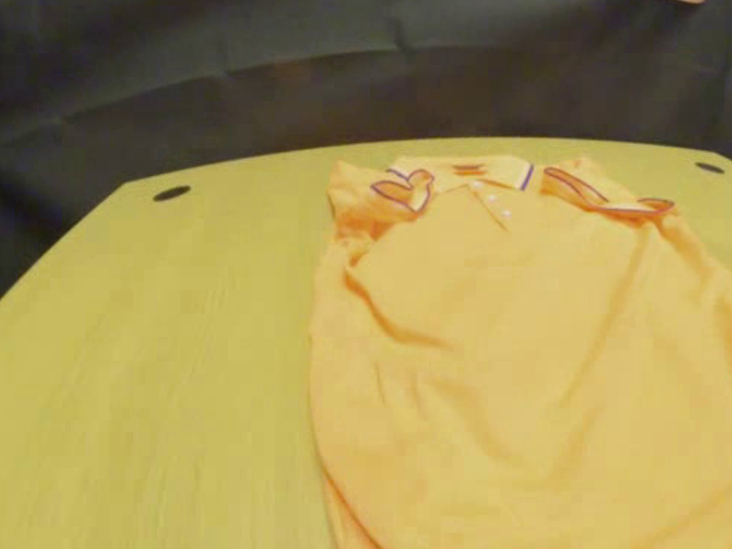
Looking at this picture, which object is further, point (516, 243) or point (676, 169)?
point (676, 169)

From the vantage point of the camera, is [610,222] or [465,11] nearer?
[610,222]

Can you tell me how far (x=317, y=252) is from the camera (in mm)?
416

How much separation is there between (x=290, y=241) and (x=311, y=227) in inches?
1.50

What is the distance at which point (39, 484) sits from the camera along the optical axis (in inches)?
7.82

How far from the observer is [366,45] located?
2.477ft

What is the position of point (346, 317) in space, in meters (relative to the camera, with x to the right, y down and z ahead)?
(-0.013, 0.032, 0.311)

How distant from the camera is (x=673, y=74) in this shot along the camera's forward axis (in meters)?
0.74

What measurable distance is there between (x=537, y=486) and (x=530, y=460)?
0.052 feet

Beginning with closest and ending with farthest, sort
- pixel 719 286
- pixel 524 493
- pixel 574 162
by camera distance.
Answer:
1. pixel 524 493
2. pixel 719 286
3. pixel 574 162

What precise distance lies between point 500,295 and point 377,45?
25.89 inches

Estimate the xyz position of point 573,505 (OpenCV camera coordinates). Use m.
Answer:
(0.086, 0.107, 0.162)

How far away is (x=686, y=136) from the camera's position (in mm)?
801

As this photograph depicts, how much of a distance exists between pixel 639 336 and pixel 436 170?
388mm

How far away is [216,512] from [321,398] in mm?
87

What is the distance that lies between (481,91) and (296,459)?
2.603 ft

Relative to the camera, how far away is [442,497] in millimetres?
174

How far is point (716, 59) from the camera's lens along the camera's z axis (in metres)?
0.70

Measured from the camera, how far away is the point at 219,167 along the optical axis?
2.522 ft

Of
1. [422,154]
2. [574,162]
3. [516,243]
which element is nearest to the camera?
[516,243]

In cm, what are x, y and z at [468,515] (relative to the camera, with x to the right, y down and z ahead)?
(4.0, 10.9, 16.4)

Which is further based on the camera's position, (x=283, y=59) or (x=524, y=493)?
(x=283, y=59)

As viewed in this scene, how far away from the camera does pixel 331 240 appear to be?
0.43 metres
